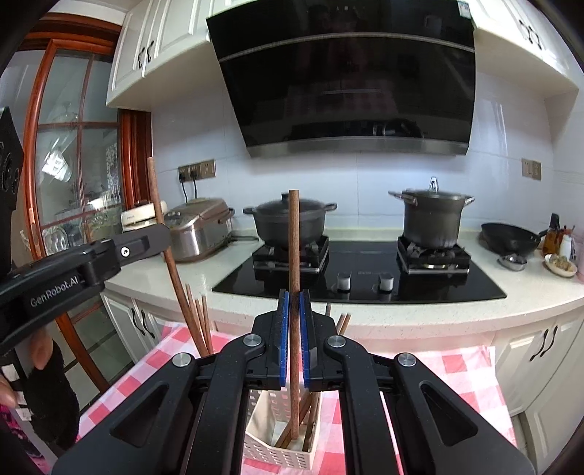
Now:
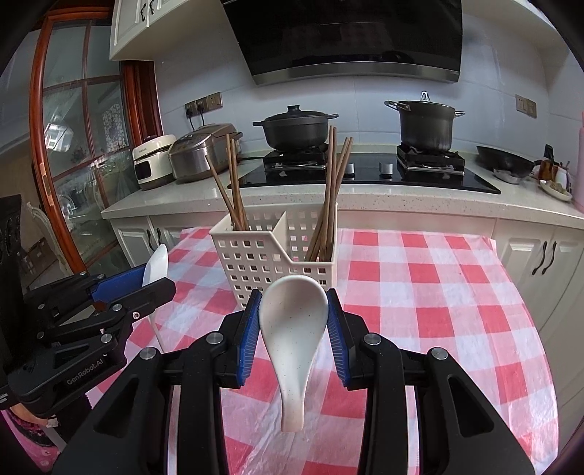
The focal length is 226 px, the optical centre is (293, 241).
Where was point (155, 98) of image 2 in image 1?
[150, 154]
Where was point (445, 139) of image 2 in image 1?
[452, 235]
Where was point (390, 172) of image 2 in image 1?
[389, 288]
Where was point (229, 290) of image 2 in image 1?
hidden
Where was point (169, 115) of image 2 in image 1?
[163, 175]
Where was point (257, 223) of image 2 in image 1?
hidden
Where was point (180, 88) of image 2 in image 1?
[175, 148]
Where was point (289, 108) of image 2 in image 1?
[283, 196]
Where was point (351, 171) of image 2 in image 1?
[347, 286]
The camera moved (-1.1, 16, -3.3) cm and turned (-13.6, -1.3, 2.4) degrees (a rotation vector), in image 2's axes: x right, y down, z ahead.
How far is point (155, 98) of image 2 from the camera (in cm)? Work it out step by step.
Same point in image 1: (150, 154)
Lens distortion: too large to triangulate
Depth: about 101.5 cm
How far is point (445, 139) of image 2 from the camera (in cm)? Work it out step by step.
Same point in image 1: (452, 235)
Lens distortion: too large to triangulate
Depth: about 53.4 cm
